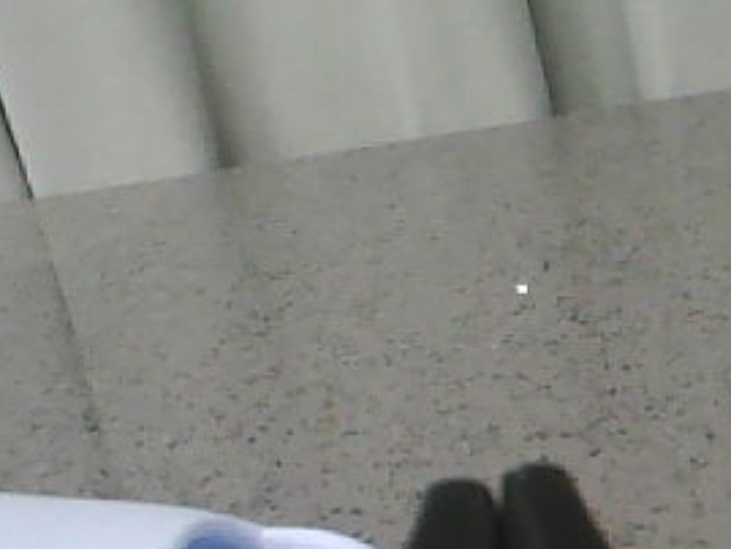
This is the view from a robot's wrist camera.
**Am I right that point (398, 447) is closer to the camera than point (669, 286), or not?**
Yes

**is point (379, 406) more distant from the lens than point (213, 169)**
No

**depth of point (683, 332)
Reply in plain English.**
Looks like 38.4 cm.

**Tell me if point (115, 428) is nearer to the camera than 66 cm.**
Yes

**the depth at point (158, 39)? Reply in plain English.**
64.3 cm.

